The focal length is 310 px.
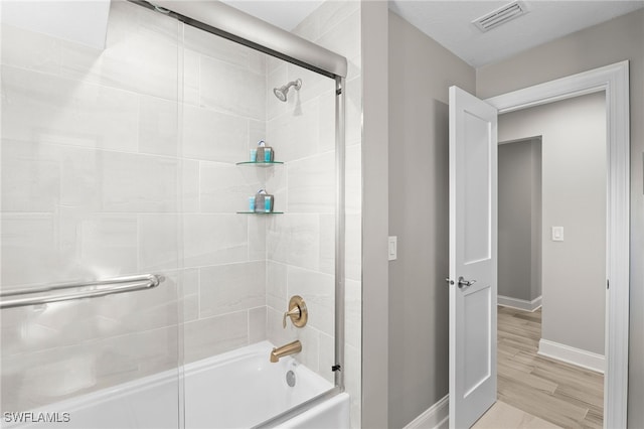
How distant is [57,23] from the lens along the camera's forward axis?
34.5 inches

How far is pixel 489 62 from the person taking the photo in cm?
227

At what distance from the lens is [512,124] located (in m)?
3.43

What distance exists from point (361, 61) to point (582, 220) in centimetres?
279

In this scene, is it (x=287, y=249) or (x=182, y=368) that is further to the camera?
(x=287, y=249)

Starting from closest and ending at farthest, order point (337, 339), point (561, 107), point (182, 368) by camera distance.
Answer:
point (182, 368) → point (337, 339) → point (561, 107)

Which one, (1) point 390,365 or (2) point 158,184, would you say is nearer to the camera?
(2) point 158,184

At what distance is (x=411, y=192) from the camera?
5.98 feet

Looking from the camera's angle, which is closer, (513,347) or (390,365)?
(390,365)

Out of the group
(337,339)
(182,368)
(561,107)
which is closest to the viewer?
(182,368)

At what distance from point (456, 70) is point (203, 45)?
5.40 feet

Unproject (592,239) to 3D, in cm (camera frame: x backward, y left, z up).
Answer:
(-285, -246, -22)

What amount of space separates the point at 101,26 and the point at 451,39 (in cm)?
188

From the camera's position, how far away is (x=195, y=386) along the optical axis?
5.37ft

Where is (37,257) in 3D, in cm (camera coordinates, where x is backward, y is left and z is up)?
(-83, 76, -11)

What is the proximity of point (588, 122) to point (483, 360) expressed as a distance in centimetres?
243

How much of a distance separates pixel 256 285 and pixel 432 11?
6.01 feet

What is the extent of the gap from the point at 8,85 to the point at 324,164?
3.65 ft

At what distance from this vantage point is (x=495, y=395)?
2.24 m

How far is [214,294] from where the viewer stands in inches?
70.2

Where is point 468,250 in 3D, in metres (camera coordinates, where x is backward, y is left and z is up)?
(-1.92, -0.90, -0.22)

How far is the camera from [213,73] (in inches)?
66.7

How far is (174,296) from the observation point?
1.08 metres
